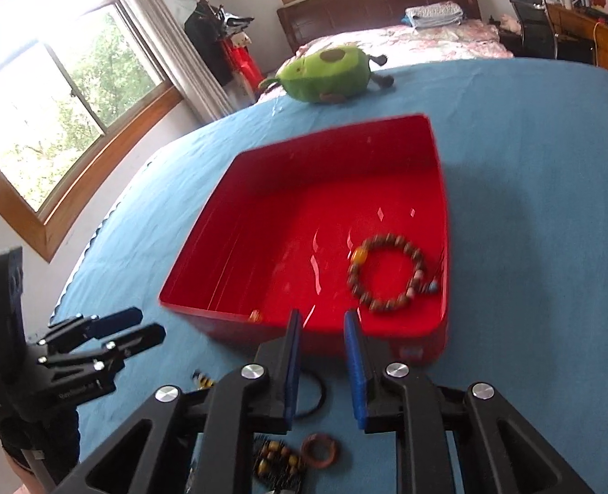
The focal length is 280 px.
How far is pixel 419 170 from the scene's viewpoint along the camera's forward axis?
298 mm

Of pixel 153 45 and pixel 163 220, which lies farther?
pixel 153 45

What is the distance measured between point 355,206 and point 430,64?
43.6 cm

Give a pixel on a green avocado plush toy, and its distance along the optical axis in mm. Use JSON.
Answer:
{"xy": [329, 74], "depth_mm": 445}

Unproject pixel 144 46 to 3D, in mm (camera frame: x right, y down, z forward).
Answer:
(-1199, -1454, 1436)

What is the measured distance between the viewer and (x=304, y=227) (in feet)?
1.048

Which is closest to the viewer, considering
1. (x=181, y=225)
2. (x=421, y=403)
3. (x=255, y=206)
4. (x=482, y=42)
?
(x=421, y=403)

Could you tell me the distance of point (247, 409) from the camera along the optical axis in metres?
0.064

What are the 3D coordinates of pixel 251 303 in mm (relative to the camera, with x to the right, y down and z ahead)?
(-55, 58, 285)

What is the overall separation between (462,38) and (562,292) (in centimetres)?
210.3

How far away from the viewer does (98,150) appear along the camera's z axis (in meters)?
1.301

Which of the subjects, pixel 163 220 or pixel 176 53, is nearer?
pixel 163 220

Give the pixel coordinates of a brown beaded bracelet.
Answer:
(386,274)

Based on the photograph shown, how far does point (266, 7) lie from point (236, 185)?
2.705m

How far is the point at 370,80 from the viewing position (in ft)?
1.650

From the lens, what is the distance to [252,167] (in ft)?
1.211

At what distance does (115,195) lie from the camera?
4.504 feet

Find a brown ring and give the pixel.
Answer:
[320, 449]

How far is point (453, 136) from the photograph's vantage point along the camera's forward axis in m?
0.306

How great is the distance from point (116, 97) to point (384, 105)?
187.0cm
